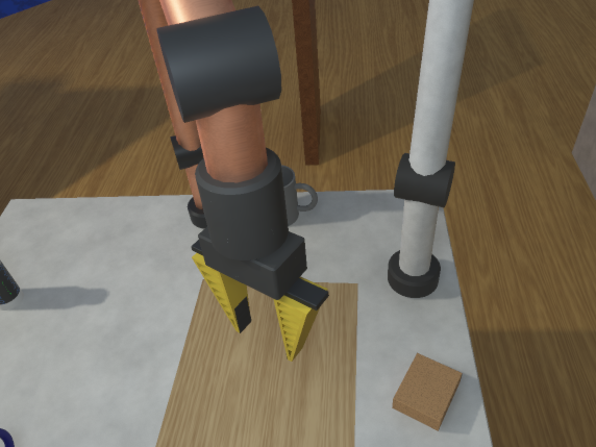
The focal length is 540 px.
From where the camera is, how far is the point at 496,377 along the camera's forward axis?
1.395 m

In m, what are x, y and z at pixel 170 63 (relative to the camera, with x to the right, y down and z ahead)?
(-0.067, -0.084, 0.282)

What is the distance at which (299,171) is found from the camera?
6.794ft

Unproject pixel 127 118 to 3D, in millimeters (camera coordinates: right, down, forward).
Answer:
(-776, -479, 2441)

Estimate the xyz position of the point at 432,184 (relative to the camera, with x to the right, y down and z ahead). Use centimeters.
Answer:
(16.3, -4.7, 65.0)

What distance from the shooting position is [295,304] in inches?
15.74

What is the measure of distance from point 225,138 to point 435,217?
1.463 ft

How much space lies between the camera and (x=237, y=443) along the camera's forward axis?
65.5 centimetres

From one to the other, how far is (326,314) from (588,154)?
151.4cm

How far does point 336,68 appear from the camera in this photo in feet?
8.601

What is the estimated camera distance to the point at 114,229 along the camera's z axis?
0.950 meters

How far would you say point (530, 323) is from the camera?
1.505m

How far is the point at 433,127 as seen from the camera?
61.5cm

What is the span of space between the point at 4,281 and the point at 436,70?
0.683 meters

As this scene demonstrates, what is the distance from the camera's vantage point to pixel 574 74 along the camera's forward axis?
2.416m
